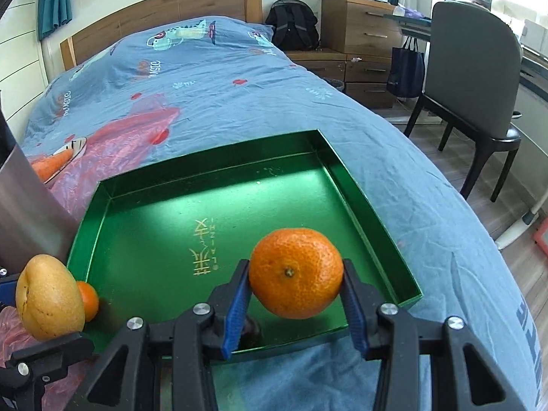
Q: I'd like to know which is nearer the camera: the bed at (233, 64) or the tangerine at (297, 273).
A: The tangerine.
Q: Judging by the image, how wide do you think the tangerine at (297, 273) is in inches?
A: ~1.7 inches.
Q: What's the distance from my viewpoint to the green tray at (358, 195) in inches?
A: ~7.9 inches.
